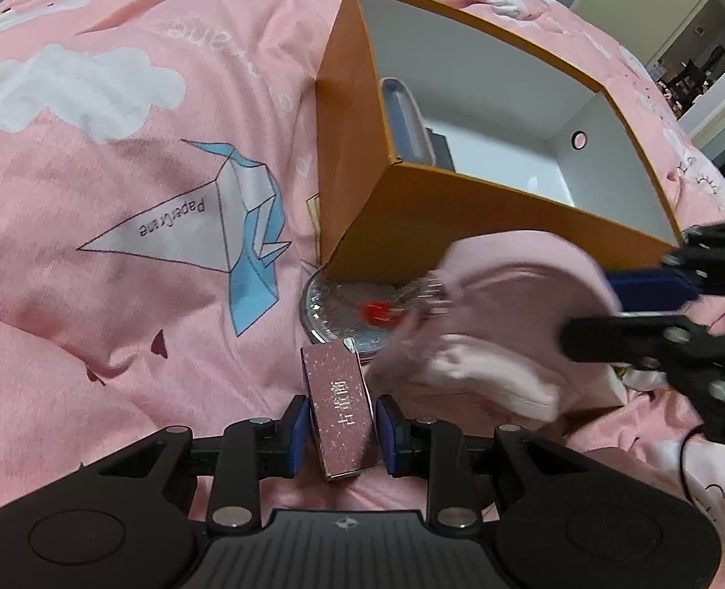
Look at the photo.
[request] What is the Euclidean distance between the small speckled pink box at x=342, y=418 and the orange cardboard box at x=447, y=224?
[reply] Roughly 0.113 meters.
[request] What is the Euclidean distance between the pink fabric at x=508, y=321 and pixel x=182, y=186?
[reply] Roughly 0.165 meters.
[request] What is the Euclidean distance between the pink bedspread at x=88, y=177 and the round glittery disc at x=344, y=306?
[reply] Roughly 0.172 meters.
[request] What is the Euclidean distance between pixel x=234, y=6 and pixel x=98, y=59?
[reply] Roughly 0.144 meters.
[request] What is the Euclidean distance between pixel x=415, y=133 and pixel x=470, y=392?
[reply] Roughly 0.129 meters.
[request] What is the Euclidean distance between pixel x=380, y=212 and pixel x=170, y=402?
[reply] Roughly 0.137 meters.
